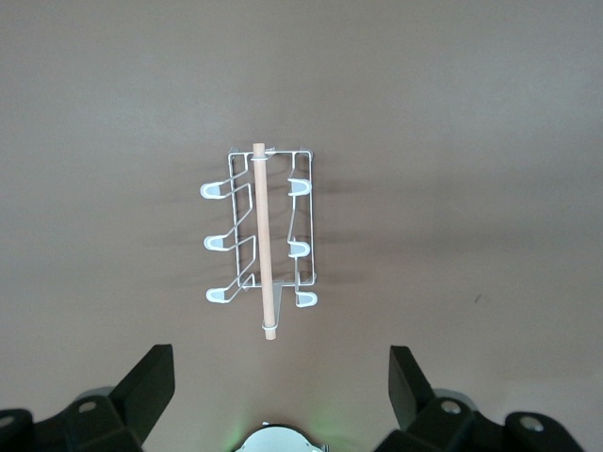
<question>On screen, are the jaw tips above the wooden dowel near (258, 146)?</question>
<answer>no</answer>
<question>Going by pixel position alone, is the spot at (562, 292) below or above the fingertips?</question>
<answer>above</answer>
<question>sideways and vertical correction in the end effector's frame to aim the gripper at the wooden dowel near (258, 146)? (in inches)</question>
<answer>1.7 inches to the left, 5.3 inches up</answer>
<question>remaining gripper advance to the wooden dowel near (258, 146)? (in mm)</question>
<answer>265 millimeters</answer>
